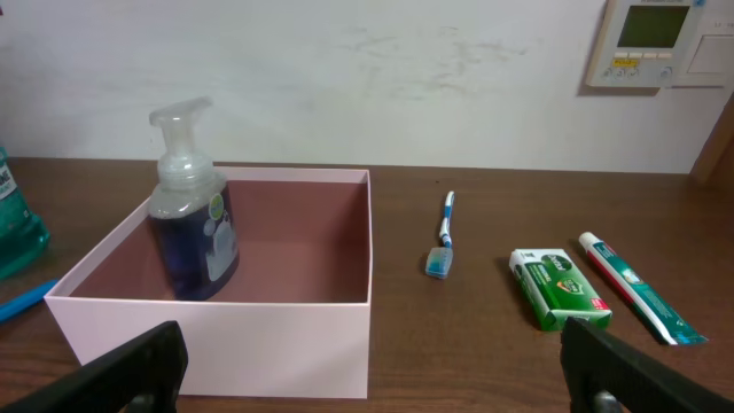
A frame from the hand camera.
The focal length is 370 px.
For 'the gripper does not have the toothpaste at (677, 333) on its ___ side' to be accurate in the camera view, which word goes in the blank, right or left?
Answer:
Left.
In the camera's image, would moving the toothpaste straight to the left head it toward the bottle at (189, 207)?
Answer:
Yes.
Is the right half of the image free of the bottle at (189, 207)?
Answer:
Yes.
